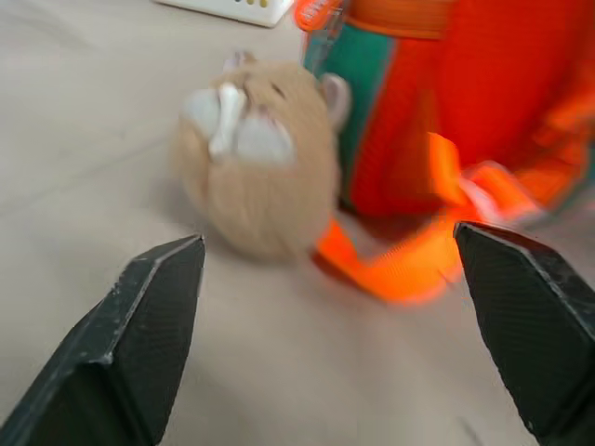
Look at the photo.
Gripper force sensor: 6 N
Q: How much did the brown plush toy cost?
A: I can't tell its price from the photo.
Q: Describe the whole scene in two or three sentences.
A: A round, light brown plush animal with small ears and a pale muzzle sits on a light grey surface, next to a red, orange and green fabric item with a bright orange strap. Two dark gripper fingers reach in from the bottom corners, and part of a white object shows at the top edge. The picture is somewhat blurry.
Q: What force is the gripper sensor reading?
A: The gripper force sensor reads 6 N.
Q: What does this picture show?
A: It shows a gripper's two dark fingers in front of a small brown plush animal and a red, orange and green fabric item on a light grey surface.
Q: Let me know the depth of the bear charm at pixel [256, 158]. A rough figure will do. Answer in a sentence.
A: The camera is 0.14 meters from the bear charm at pixel [256, 158].
